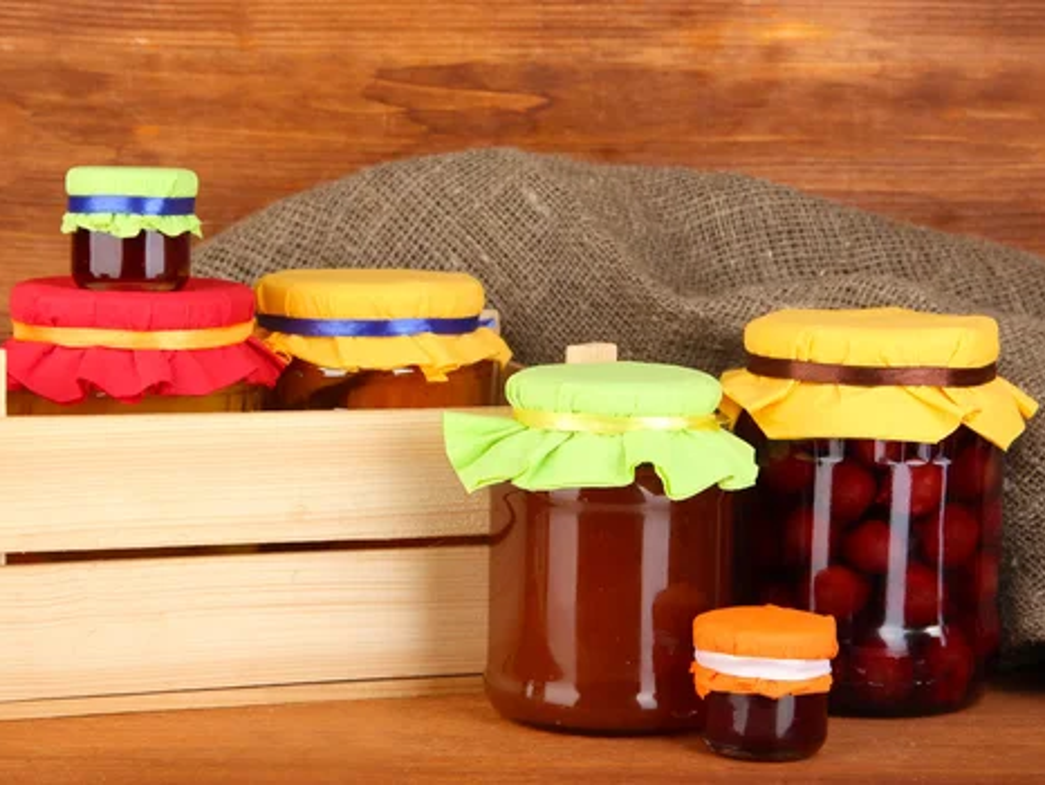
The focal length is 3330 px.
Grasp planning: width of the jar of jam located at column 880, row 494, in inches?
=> 3.6 inches.
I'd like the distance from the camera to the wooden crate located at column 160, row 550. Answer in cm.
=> 119.3 centimeters.
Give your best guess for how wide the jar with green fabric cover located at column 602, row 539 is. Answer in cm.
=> 7.9 centimeters.
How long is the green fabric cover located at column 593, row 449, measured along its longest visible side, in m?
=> 0.101 meters.
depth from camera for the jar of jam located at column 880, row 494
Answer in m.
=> 1.157 meters.
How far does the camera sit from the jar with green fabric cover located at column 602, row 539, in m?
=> 1.122 meters.
